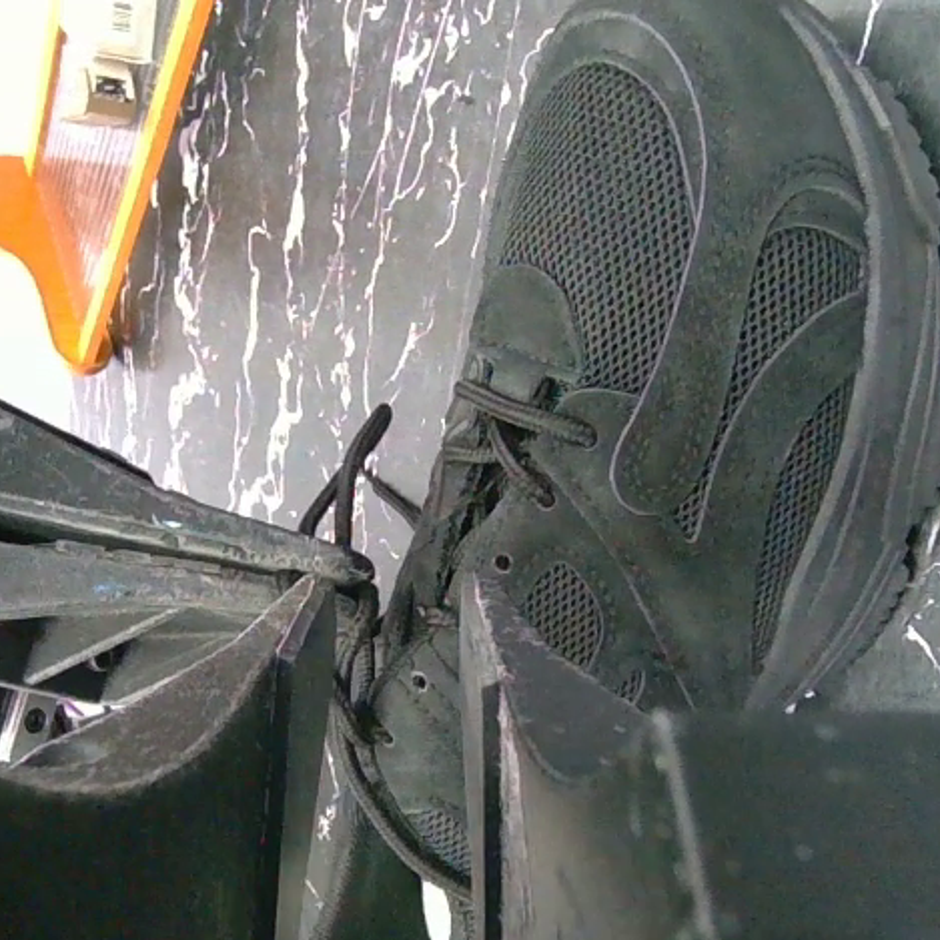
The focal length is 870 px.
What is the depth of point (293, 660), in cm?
10.3
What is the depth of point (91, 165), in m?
0.547
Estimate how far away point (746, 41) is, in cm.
15.3
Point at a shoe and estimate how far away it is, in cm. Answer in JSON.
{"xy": [688, 480], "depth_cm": 16.6}
